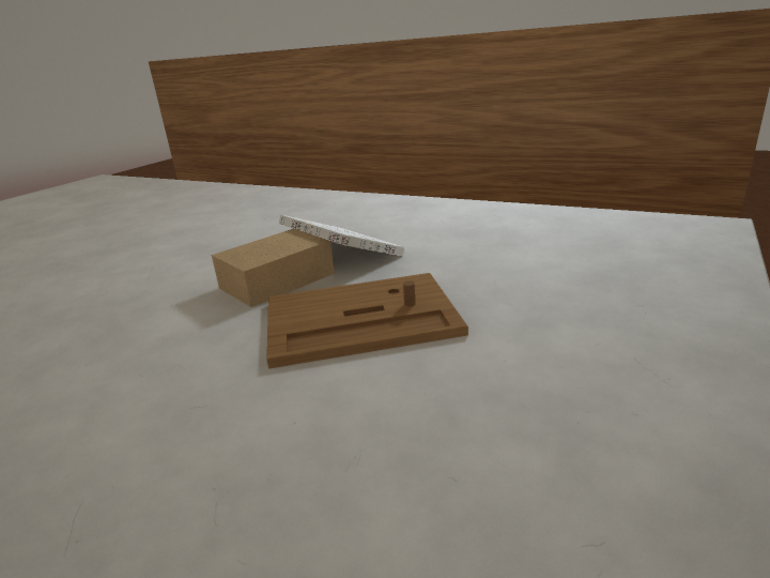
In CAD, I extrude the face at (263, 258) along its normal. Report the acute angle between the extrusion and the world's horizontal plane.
~89°
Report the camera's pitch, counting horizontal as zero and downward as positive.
~25°
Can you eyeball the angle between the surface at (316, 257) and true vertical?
~0°
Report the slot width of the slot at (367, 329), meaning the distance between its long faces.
~1.1 inches
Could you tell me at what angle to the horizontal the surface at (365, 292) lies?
~0°
